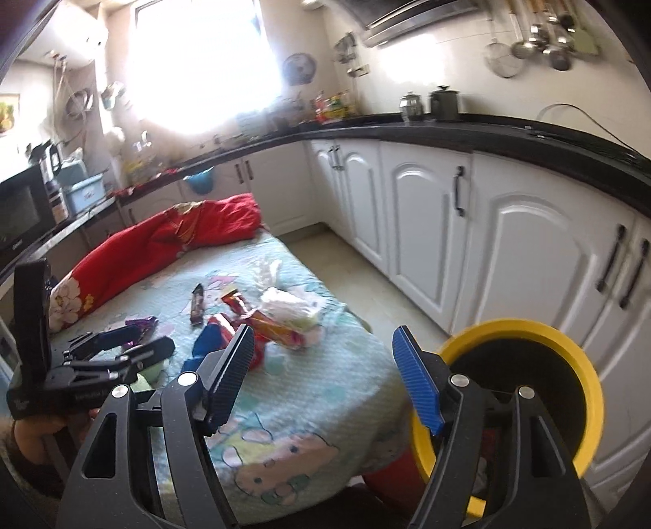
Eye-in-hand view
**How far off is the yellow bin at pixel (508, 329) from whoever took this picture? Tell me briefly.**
The z-distance from the camera to the yellow bin at pixel (508, 329) is 0.271 meters.

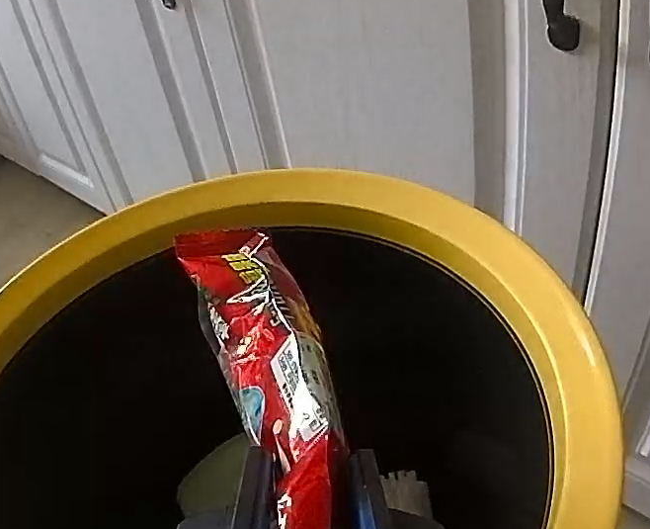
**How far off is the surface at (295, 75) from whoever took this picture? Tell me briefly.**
The z-distance from the camera to the surface at (295, 75) is 0.497 meters.

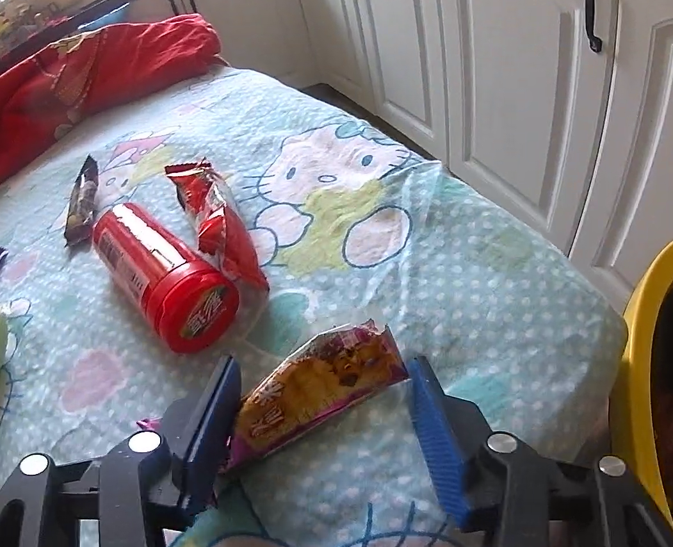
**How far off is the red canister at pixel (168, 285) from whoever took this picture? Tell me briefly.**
The z-distance from the camera to the red canister at pixel (168, 285) is 0.131 meters.

